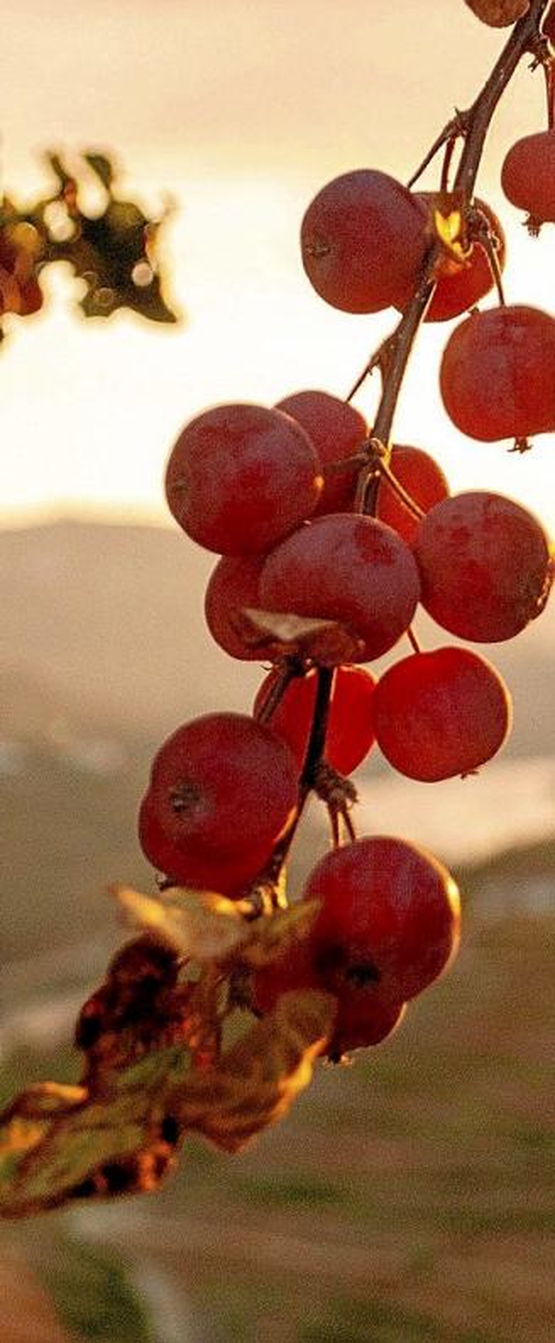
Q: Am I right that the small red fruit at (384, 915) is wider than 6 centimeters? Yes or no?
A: no
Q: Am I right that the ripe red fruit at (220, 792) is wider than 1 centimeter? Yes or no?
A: yes
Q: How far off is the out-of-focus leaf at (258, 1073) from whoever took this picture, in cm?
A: Maybe 42.6 centimeters.
